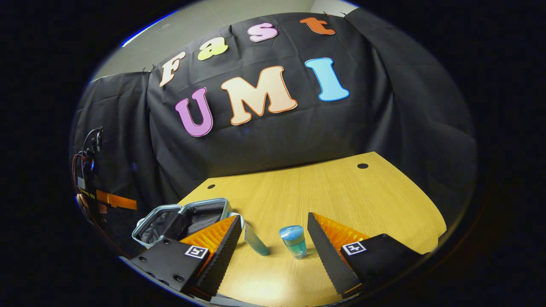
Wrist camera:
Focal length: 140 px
farther from camera: the point at 340,88 than the point at 212,83? -> No
farther from camera: the point at 310,198 than the point at 295,246? -> Yes
farther from camera: the point at 240,144 than the point at 196,250? -> Yes
Distance, the point at 295,246 to the point at 340,88? Roughly is fine. -> 0.79 metres
